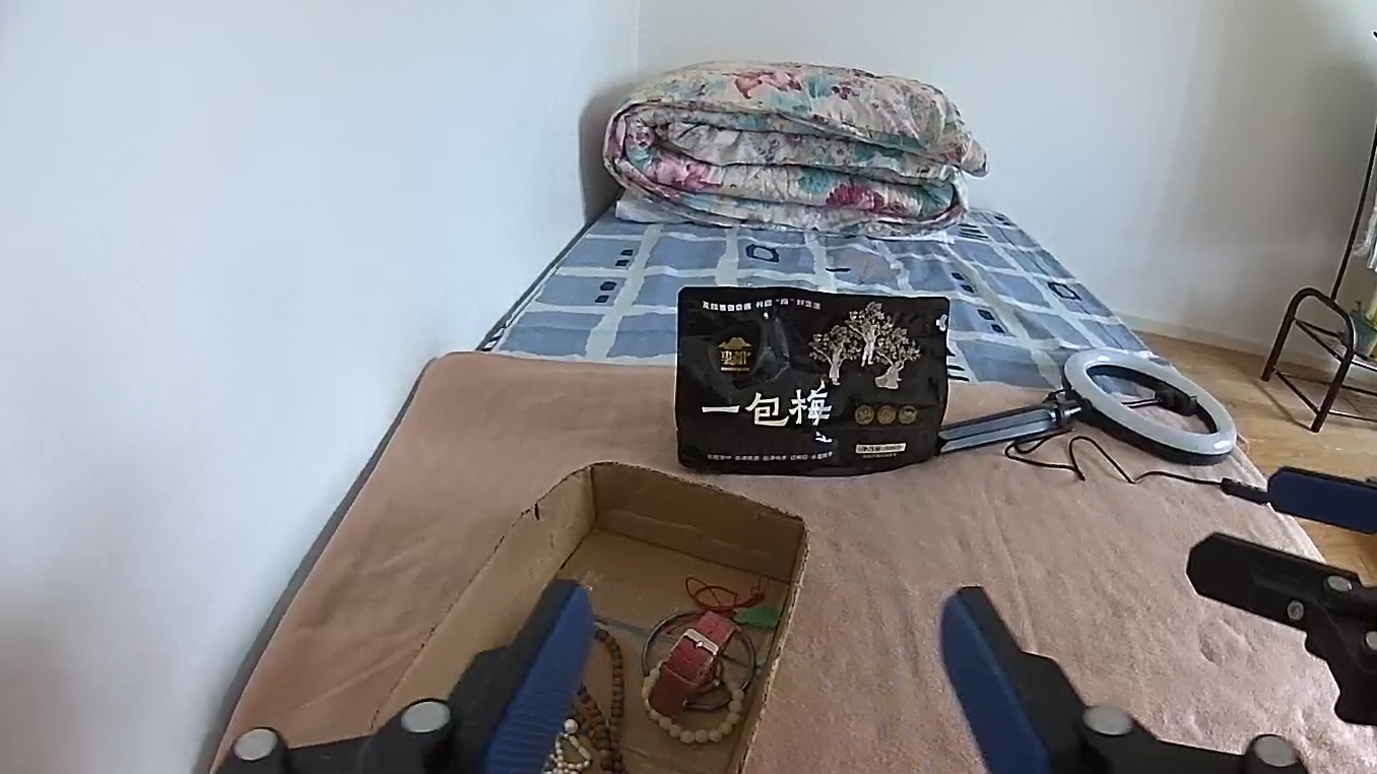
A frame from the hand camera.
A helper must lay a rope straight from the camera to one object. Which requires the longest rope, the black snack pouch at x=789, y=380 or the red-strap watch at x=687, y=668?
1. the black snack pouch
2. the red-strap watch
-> 1.
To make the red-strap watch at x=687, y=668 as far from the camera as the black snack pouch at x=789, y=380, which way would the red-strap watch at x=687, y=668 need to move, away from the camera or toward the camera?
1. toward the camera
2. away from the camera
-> 2.
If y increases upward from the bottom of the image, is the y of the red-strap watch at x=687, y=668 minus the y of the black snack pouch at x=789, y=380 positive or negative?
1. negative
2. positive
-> 1.
